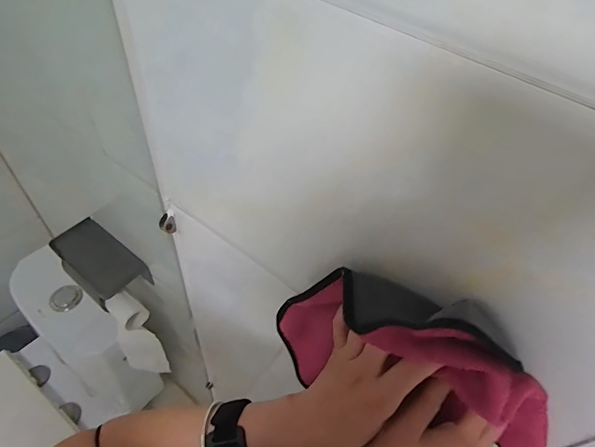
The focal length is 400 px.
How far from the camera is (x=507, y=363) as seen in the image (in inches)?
10.55

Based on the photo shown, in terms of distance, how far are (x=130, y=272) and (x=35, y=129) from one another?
61.7 cm

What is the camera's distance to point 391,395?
298 millimetres

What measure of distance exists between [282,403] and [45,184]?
1109mm

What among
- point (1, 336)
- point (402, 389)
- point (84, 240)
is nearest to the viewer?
point (402, 389)

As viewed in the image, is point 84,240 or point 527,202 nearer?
point 527,202

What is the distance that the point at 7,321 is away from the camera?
126.9cm

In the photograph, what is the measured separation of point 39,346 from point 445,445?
1.231 m

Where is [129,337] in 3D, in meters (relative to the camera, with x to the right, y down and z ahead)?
(-0.377, 0.256, 0.886)

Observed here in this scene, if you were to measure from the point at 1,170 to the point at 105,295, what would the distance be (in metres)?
0.628

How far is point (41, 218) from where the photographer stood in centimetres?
119.4

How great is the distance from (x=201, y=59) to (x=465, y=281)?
258 millimetres

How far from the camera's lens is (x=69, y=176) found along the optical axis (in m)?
1.195

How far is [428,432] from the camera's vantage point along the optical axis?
1.040ft

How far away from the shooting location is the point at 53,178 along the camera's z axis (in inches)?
45.75

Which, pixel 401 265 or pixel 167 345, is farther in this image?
pixel 167 345

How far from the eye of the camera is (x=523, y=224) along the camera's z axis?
0.713 feet

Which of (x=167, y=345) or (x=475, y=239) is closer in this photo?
(x=475, y=239)

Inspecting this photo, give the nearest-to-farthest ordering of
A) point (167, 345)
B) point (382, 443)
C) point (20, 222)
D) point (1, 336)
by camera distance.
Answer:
point (382, 443), point (167, 345), point (20, 222), point (1, 336)

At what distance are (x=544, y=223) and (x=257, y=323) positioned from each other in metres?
0.584

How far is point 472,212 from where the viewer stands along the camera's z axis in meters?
0.233

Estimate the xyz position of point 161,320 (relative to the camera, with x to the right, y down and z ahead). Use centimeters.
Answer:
(-30.5, 21.8, 89.0)

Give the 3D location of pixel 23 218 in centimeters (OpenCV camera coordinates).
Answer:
(-79.9, -1.5, 115.3)
